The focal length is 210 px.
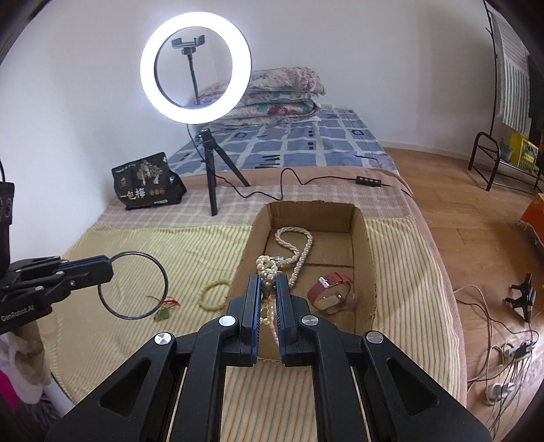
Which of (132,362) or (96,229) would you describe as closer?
(132,362)

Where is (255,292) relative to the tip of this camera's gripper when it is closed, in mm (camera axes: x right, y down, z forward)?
(-7, -5, -30)

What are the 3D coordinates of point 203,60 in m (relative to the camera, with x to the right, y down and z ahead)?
(-0.462, -1.191, 1.098)

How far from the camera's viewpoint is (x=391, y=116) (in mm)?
1257

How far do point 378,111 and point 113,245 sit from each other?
1.768 meters

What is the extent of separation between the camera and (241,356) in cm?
6.6

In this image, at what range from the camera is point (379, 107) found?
1238 mm

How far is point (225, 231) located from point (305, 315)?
0.350 metres

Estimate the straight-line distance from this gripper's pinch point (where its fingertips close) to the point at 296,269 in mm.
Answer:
197

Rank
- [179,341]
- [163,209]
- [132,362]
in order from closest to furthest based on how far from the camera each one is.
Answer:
[132,362] → [179,341] → [163,209]

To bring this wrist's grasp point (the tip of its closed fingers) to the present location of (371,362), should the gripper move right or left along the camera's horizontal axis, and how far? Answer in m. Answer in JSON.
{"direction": "right", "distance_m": 0.033}

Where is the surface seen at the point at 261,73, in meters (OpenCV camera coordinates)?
(-0.030, -0.816, 0.899)

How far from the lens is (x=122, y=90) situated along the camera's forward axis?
1.901 feet

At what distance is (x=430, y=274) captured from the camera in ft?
0.864

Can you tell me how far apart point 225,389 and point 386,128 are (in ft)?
5.907

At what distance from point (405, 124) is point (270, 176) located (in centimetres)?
145.2

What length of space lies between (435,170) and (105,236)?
184.2cm

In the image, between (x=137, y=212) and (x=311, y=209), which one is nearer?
(x=311, y=209)

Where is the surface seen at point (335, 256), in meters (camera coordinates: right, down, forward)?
(0.111, 0.049, 0.332)

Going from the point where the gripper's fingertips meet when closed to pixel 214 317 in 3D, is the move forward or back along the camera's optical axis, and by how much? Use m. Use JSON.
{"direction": "forward", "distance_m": 0.156}

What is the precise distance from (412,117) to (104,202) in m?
2.009

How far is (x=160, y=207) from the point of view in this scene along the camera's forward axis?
0.552 m

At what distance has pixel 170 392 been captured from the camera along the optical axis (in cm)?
4.8

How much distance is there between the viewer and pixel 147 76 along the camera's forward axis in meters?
0.312

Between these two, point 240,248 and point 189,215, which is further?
point 189,215

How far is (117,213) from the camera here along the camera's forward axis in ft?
1.882

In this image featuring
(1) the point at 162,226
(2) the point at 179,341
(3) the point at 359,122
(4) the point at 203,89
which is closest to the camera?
(2) the point at 179,341
